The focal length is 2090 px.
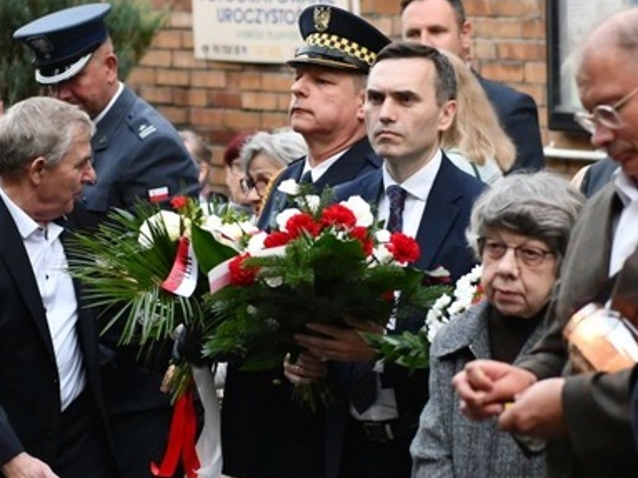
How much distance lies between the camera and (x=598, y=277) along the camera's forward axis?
436 cm

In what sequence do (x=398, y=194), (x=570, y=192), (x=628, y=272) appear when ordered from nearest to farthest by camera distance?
(x=628, y=272) < (x=570, y=192) < (x=398, y=194)

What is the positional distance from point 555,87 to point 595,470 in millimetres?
6259

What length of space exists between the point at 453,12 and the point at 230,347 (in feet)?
9.29

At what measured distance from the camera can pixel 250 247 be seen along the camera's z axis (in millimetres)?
6126

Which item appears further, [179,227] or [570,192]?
[179,227]

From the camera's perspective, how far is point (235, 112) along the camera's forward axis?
1221 cm

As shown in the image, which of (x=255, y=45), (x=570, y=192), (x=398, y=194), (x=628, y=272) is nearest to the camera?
(x=628, y=272)

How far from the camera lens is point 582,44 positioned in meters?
4.48

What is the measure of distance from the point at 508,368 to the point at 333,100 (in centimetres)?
280

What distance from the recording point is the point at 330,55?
709 centimetres

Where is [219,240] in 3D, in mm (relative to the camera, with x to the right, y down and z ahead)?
(-304, 5, 6362)

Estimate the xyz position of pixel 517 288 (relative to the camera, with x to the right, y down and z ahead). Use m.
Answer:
(0.50, 0.13, 5.25)

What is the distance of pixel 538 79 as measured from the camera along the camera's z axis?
412 inches

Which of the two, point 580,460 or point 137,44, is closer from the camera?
point 580,460

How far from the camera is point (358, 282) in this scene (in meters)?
5.93

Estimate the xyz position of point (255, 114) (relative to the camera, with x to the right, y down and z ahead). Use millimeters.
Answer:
(-366, -723, 12097)

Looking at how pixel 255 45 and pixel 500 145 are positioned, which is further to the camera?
pixel 255 45

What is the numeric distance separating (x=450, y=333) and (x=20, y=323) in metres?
1.87

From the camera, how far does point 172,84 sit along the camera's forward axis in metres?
12.6

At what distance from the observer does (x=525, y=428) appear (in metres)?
4.24

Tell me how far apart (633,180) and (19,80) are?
7441 mm

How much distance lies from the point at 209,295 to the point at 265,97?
578 centimetres
